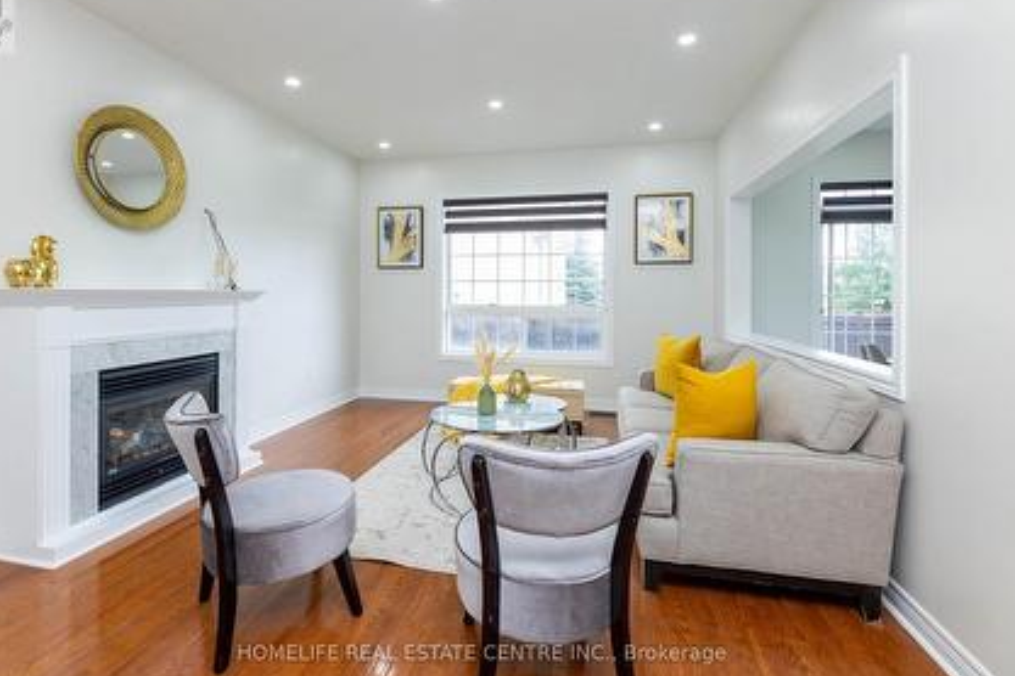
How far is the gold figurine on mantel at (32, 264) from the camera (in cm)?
245.9
